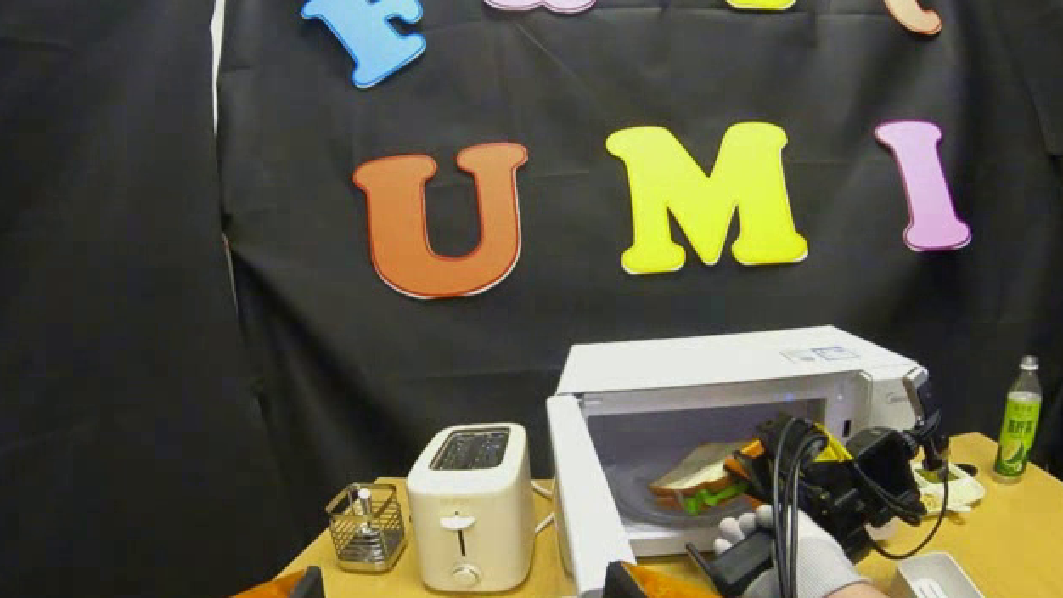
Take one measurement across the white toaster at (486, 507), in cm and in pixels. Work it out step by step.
Actual size ≈ 12.5 cm
Endpoints: (408, 510), (532, 506)
Size in the image = √((532 - 408)² + (510 - 506)²) = 124 px
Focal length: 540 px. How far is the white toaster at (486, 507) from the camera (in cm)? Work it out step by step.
Distance = focal length · actual size / size in the image = 540 · 12.5 / 124 = 54.4 cm
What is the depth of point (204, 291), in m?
0.83
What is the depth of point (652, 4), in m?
0.78
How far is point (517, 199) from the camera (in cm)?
86.4
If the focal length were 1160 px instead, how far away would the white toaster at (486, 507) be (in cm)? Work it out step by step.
Distance = focal length · actual size / size in the image = 1160 · 12.5 / 124 = 116.9 cm
